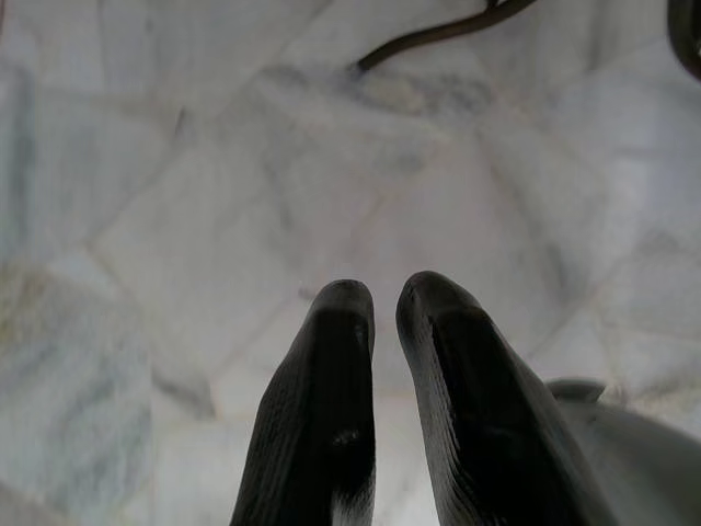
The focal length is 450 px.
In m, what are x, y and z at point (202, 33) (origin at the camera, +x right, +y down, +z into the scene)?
(-0.283, -0.417, 0.818)

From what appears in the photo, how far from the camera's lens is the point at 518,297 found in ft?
2.132

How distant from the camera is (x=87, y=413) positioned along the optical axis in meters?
0.708

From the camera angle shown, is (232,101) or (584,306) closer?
(584,306)

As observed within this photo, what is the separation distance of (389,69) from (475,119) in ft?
0.574

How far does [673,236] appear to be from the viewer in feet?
2.158

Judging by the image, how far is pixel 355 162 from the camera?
2.376ft

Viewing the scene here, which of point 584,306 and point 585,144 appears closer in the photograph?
point 584,306

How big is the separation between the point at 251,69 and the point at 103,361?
55.9 cm

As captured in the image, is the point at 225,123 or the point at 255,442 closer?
the point at 255,442

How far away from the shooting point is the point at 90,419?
2.312 feet

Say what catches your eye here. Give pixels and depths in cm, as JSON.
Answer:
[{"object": "pale tiled floor", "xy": [164, 164], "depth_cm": 79.2}]

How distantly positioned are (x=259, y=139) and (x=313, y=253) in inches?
9.30

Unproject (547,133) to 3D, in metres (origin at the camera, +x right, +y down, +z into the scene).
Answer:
(0.312, -0.208, 0.727)

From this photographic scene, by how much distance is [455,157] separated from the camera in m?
0.699

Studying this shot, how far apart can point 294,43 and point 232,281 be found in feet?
1.437

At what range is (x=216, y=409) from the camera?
674mm

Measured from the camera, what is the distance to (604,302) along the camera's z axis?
2.098 feet
